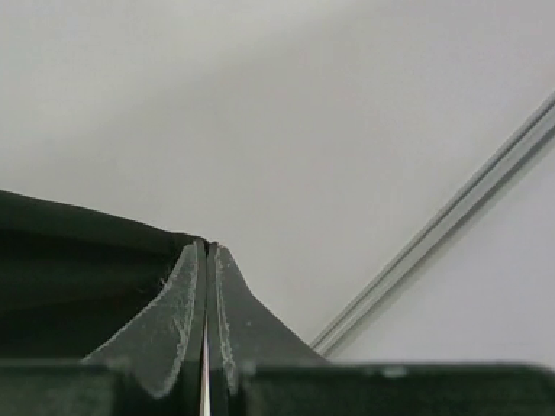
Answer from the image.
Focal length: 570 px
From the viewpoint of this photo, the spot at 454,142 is twenty-seven inches away.
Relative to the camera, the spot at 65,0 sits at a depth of twenty-four inches.
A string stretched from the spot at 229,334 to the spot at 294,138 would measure twenty-four inches.
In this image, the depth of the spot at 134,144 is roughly twenty-eight inches.
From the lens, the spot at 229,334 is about three inches away.
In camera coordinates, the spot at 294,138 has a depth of twenty-seven inches.
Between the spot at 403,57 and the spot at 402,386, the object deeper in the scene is the spot at 403,57.
